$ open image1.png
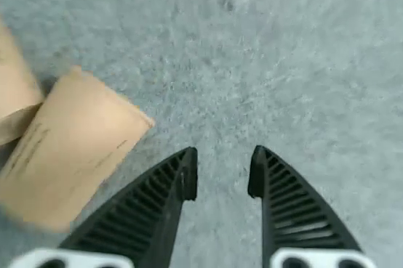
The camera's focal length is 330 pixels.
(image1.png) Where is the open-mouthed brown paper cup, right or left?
left
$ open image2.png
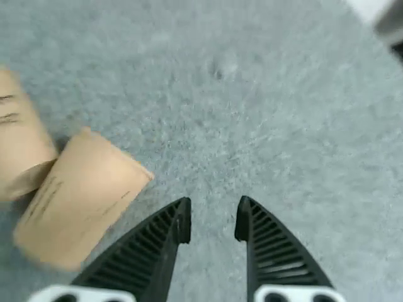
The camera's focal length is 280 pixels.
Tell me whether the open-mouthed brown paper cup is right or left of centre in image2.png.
left
